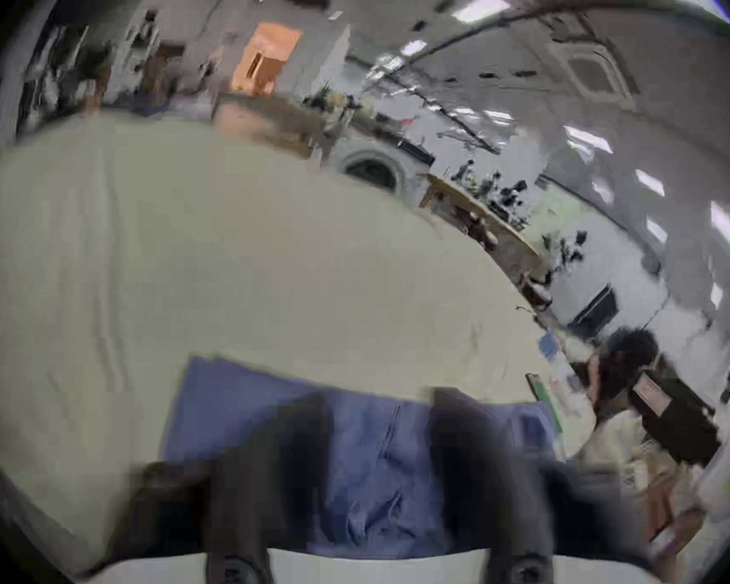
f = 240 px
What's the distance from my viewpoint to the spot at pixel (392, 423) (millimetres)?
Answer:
226
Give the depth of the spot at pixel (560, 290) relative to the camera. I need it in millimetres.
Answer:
3583
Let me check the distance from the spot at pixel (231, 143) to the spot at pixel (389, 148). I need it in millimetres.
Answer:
900
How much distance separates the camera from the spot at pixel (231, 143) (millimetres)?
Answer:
614
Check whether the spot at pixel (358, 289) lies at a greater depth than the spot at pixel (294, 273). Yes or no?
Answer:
yes
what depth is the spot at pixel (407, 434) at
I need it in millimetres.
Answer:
224
